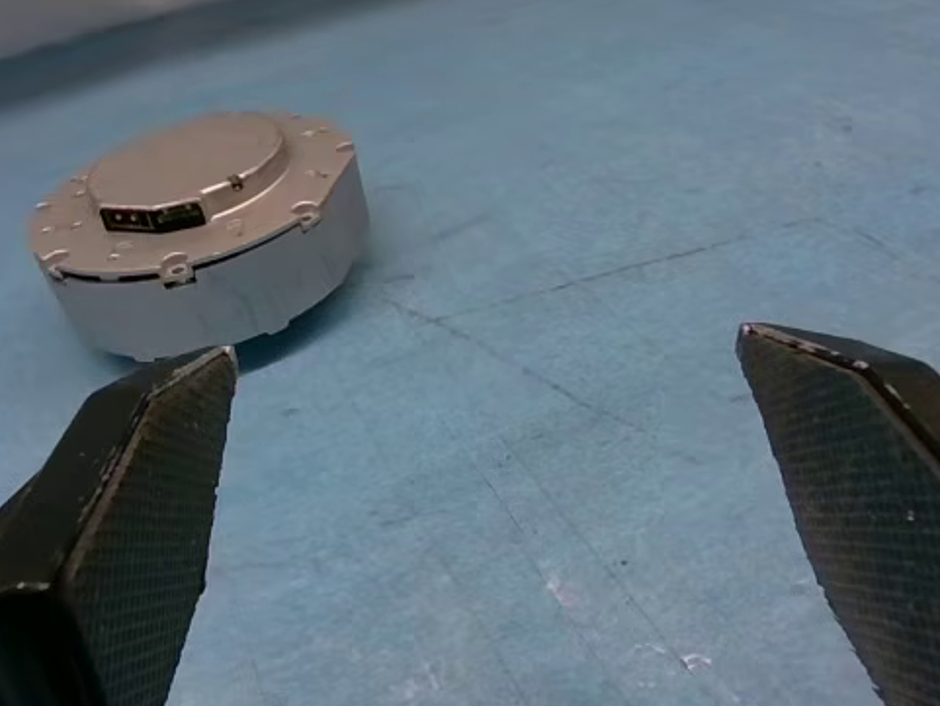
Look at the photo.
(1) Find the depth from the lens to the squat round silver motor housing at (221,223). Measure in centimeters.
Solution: 22.1
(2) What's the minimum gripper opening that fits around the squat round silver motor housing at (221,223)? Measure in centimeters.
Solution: 9.7
